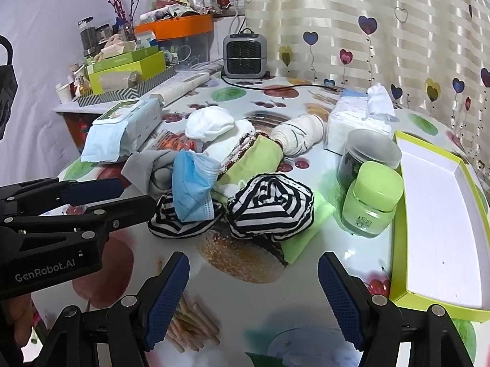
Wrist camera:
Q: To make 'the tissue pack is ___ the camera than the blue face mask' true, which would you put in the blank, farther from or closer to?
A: farther from
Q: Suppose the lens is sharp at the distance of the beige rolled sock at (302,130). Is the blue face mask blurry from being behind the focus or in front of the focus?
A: in front of the focus
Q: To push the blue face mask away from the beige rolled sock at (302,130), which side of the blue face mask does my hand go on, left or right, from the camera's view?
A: right
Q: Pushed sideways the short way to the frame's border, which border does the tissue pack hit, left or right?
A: right
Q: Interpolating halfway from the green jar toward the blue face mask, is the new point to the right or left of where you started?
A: left
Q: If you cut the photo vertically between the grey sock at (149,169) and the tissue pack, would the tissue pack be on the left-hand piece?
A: no
